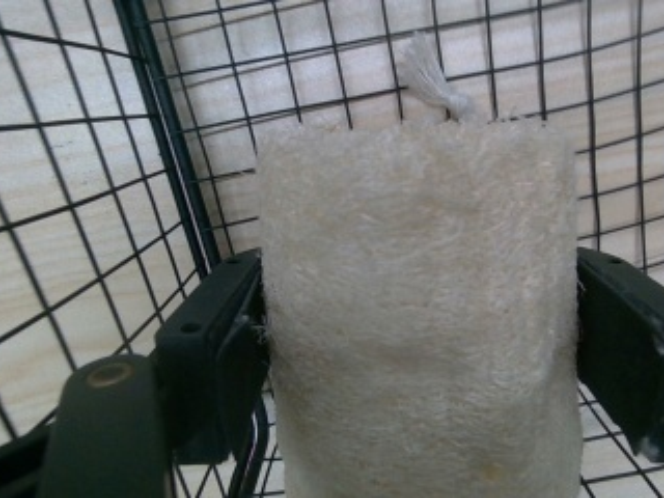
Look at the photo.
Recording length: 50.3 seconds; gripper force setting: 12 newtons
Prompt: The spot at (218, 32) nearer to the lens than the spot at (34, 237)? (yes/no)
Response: yes

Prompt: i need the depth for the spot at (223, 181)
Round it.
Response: approx. 12 cm

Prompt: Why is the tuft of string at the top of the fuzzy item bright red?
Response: It isn't red; it's whitish.

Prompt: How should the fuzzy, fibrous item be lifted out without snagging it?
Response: Hold its sides and lift it clear of the wires.

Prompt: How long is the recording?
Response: The recording is 50.3 seconds long.

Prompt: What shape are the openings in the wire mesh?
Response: Roughly square or rectangular

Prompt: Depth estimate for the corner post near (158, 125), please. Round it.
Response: approx. 12 cm

